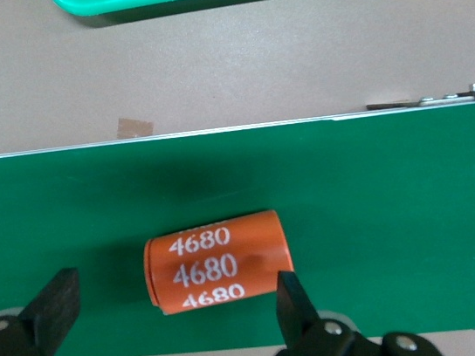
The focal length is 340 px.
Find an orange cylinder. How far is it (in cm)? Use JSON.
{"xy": [229, 260], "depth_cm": 18.7}
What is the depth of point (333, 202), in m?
0.211
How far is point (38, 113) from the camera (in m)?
0.282
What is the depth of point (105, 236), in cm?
21.9
